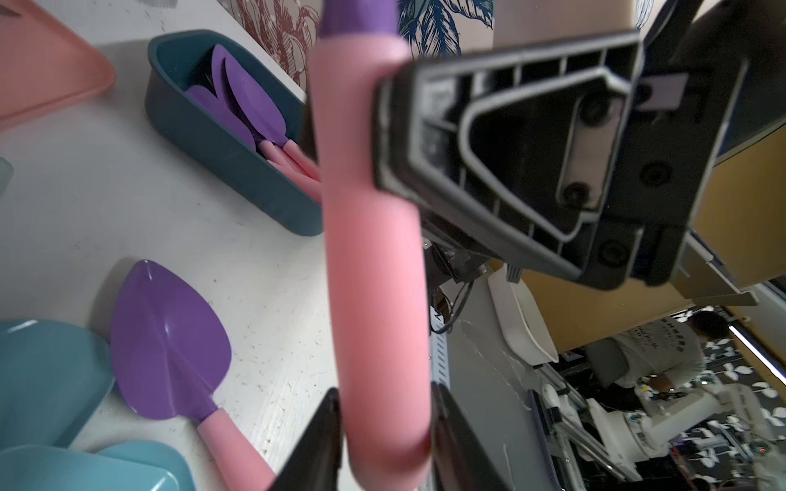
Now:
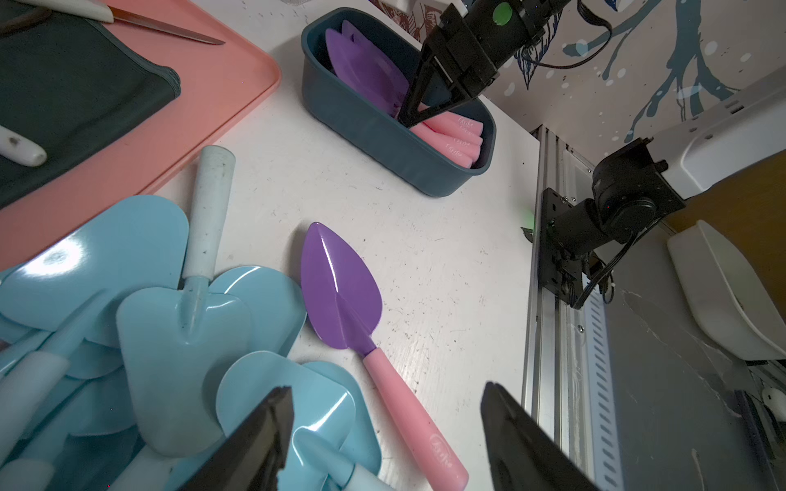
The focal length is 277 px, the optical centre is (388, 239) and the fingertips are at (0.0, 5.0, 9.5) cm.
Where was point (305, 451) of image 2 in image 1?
out of view
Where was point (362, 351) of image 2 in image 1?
[198, 417]
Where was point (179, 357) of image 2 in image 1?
out of view
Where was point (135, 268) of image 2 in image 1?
out of view
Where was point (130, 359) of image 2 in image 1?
out of view
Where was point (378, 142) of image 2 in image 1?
[241, 175]
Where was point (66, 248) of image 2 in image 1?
out of view
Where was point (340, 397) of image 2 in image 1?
[156, 483]
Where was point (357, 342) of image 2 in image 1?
[191, 406]
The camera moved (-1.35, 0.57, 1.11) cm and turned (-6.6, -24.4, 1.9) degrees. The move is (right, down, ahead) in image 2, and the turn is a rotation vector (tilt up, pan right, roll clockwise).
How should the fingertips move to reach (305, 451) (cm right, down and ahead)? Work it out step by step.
Same point in image 1: out of view, so can't triangulate
Depth by eye: about 17.3 cm
Right of the camera: about -5.2 cm
Down from the camera: about 12.5 cm
From the fingertips = (right, down, depth) - fingertips = (-5.2, 12.5, 17.3) - (0.0, 5.0, 9.5) = (-5.2, 7.5, 7.8) cm
Would closing now pinch that exact spot? no
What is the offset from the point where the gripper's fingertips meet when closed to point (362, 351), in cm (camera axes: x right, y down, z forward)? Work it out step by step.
Same point in image 1: (198, 417)
Lens distortion: small, but non-square pixels can throw off triangulation
Depth by eye: about 22.0 cm
Right of the camera: about -2.0 cm
Down from the camera: about 8.4 cm
From the fingertips = (right, down, depth) - fingertips = (-2.0, 8.4, 22.0) - (0.0, 5.0, 9.5) = (-2.0, 3.4, 12.5) cm
Would closing now pinch that exact spot? no
